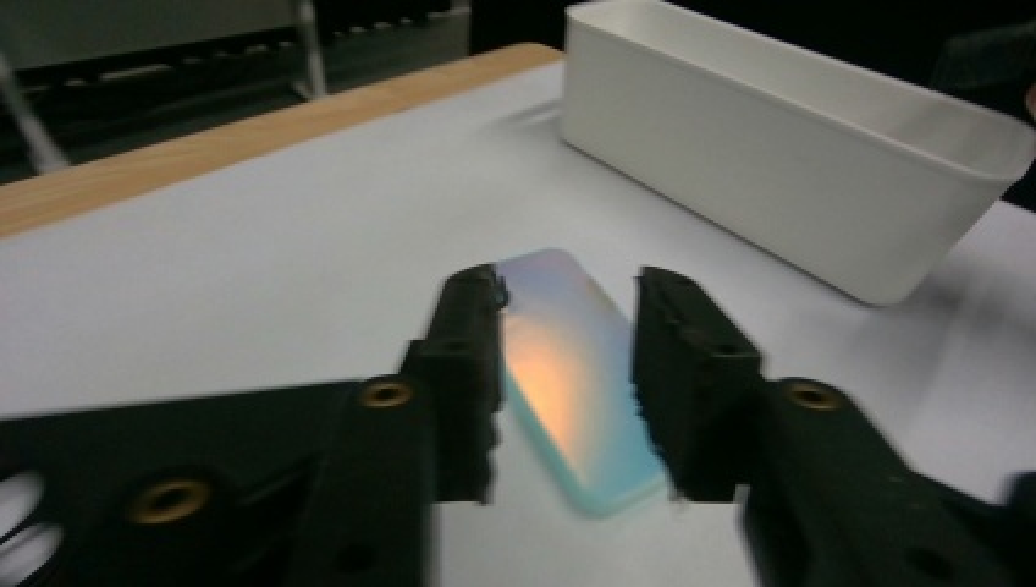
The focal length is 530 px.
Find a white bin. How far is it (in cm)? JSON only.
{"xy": [846, 165], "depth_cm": 28.0}
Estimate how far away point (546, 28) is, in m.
1.324
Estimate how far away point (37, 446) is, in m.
0.193
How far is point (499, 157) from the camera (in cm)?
39.9
